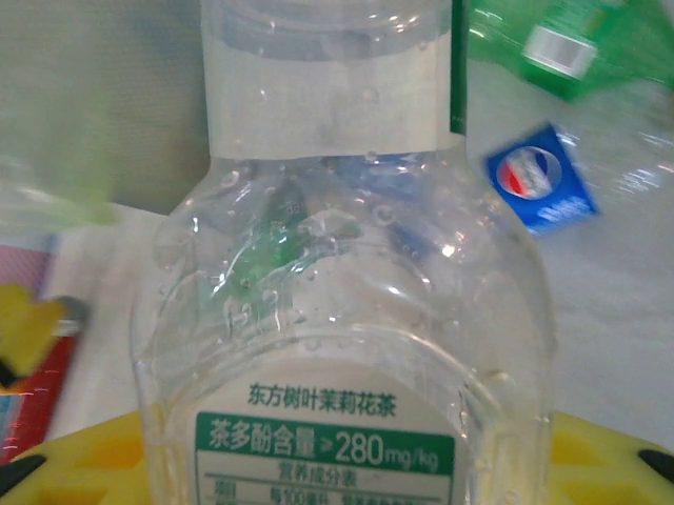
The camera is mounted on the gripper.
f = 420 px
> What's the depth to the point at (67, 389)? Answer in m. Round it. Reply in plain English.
I'd estimate 0.53 m.
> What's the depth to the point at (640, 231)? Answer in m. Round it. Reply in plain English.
I'd estimate 0.23 m.
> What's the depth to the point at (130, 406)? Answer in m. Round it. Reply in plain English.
I'd estimate 0.45 m.
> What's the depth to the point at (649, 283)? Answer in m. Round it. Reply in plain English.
I'd estimate 0.22 m.
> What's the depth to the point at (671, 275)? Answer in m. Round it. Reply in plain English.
I'd estimate 0.22 m.
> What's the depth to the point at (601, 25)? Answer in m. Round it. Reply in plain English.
I'd estimate 0.21 m.
